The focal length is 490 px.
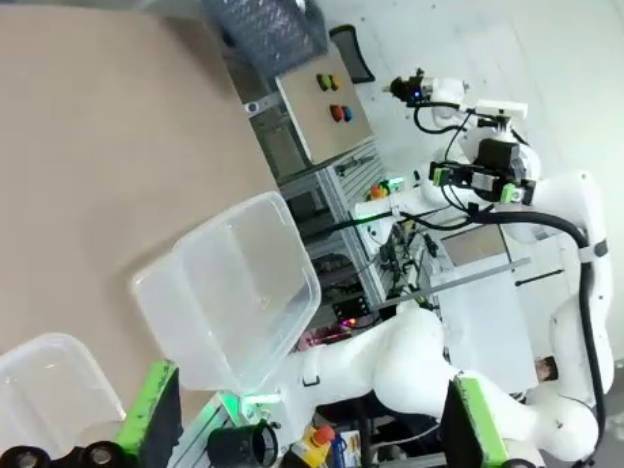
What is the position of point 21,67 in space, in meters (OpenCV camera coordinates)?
(-0.356, -0.211, 0.510)

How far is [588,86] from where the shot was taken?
279.7 cm

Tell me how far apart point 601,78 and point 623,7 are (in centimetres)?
54.4

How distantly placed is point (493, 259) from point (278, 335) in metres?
1.276

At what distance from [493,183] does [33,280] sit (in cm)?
64.1

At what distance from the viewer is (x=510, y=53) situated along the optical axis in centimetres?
291.8

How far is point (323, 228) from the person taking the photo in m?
1.894

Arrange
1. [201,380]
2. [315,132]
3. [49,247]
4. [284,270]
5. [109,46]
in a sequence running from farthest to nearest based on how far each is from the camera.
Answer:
[315,132]
[284,270]
[109,46]
[201,380]
[49,247]

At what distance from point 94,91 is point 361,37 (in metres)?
2.891

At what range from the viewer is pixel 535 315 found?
10.265 ft

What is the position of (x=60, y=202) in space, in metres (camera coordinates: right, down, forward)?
(-0.291, -0.039, 0.519)

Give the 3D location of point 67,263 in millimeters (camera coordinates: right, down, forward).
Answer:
(-274, 31, 504)

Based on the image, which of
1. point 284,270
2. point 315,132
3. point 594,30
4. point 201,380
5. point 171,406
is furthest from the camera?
point 594,30

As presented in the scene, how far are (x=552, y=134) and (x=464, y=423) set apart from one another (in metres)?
3.308

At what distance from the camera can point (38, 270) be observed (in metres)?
0.466

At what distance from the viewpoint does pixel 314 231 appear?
1.899 meters

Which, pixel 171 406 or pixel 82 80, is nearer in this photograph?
pixel 171 406

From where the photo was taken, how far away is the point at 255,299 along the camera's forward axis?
0.840 meters

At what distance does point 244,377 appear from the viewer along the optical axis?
0.713 meters

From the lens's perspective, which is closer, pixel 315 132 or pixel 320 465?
pixel 320 465

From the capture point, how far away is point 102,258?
1.822 ft

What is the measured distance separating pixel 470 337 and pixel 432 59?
6.557 ft

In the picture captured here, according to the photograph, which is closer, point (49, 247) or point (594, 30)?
point (49, 247)
